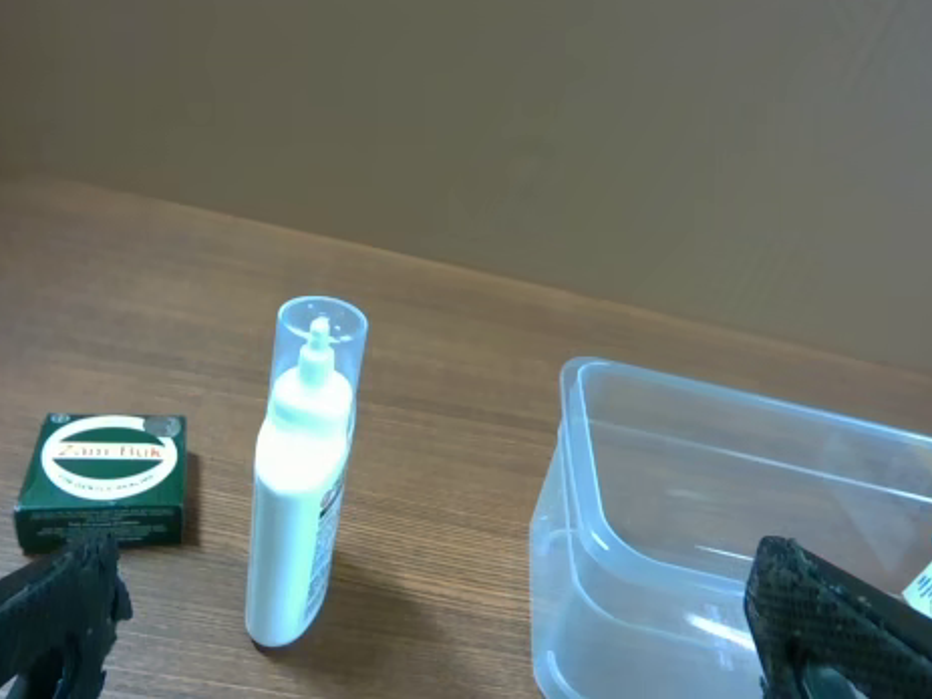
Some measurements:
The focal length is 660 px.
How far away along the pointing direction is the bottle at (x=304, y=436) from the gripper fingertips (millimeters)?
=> 105 millimeters
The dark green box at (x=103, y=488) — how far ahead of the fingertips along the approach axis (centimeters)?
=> 14.8 centimeters
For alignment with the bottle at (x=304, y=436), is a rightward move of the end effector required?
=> no
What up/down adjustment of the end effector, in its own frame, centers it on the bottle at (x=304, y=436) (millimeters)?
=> down 49 millimeters
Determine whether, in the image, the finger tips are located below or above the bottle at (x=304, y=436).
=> below
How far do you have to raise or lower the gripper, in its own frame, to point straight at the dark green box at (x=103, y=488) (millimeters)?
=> down 106 millimeters
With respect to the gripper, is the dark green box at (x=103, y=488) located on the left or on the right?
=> left
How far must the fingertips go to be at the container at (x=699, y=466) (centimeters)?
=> 27.0 centimeters
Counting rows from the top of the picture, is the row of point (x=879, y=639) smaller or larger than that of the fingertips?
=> larger
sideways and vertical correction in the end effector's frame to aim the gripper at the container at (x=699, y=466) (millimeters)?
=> right 132 millimeters and down 130 millimeters
